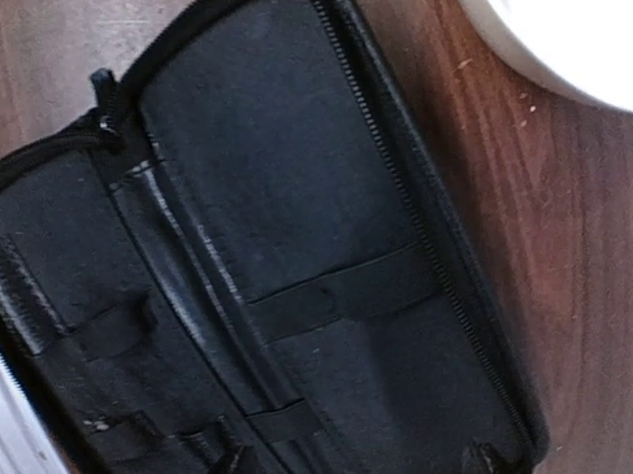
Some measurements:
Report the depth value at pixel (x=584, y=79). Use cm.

10.0 cm

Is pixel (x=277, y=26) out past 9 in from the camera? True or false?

False

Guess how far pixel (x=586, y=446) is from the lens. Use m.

0.197 m

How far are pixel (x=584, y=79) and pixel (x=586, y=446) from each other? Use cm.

20.5 cm

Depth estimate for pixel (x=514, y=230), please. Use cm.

17.3 cm

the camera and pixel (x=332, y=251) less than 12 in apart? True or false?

True

